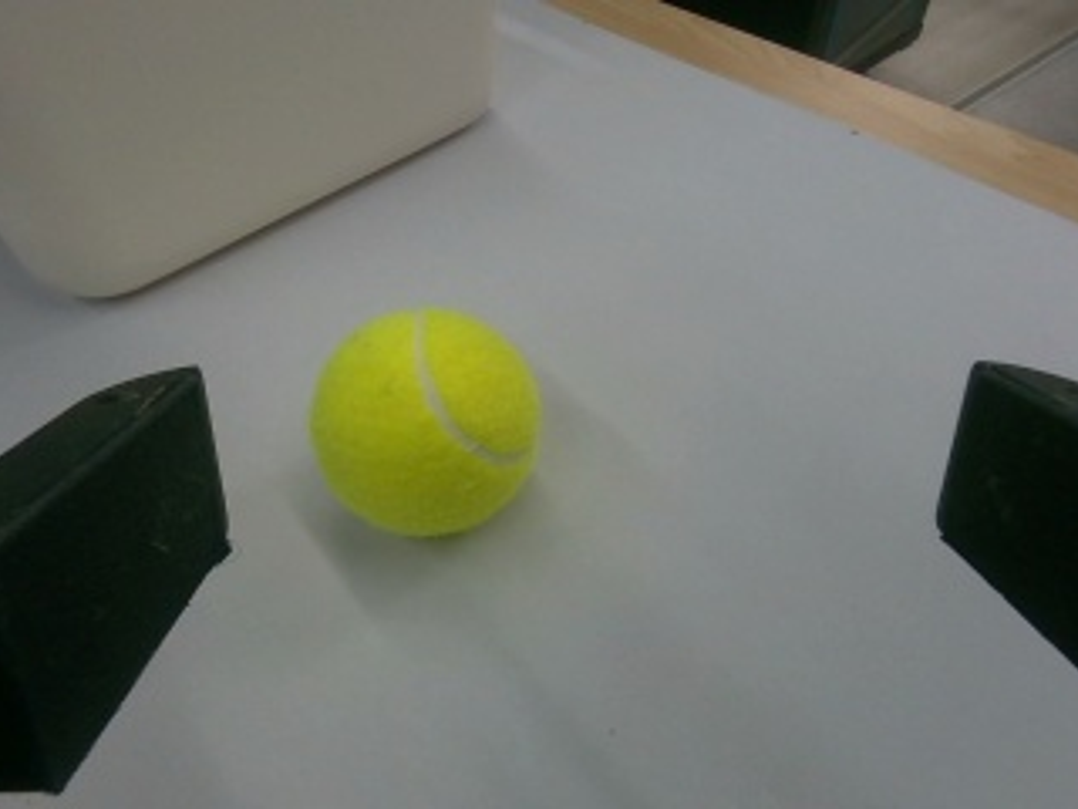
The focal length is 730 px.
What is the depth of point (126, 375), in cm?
27.8
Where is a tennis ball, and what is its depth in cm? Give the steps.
Pixel: (426, 392)
Edge pixels: (311, 423), (537, 423)
Size in pixels = 537 - 311 = 226 px
Physical size ≈ 6.1 cm
Distance from the camera = focal length * physical size / size in pixels = 730 * 6.1 / 226 = 19.7 cm
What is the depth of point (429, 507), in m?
0.193
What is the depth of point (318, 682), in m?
0.199
